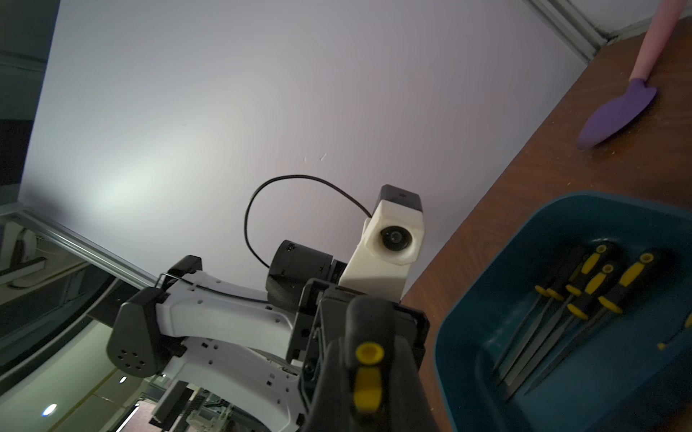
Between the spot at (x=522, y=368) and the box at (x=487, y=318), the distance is 6 cm.
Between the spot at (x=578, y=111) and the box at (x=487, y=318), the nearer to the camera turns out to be the box at (x=487, y=318).
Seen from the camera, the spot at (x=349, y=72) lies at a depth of 52 cm.
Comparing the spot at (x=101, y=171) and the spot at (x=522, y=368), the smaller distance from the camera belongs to the spot at (x=522, y=368).
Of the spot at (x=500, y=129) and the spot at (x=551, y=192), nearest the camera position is the spot at (x=551, y=192).
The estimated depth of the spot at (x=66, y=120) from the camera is 56 cm.
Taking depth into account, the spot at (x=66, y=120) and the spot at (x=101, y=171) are 12 cm apart.
